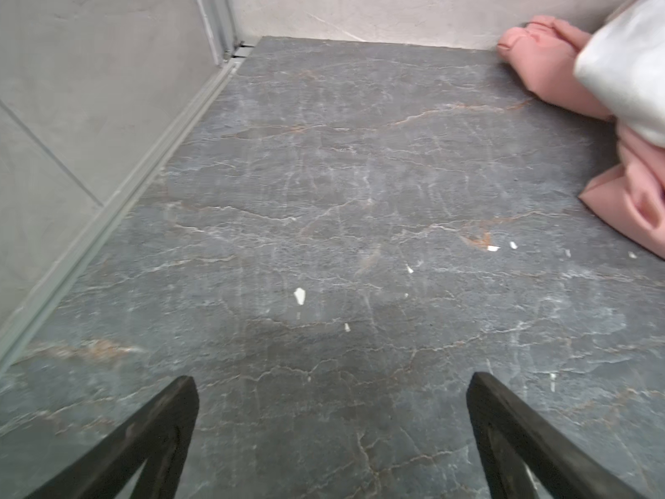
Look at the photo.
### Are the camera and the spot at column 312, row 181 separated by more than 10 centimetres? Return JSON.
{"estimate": true}

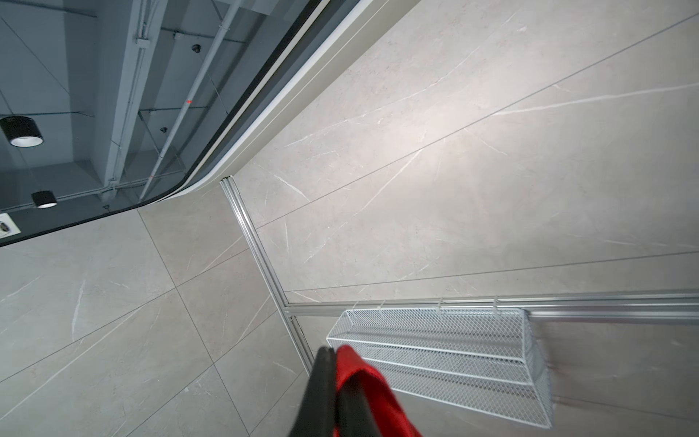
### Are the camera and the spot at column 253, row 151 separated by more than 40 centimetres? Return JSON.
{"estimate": true}

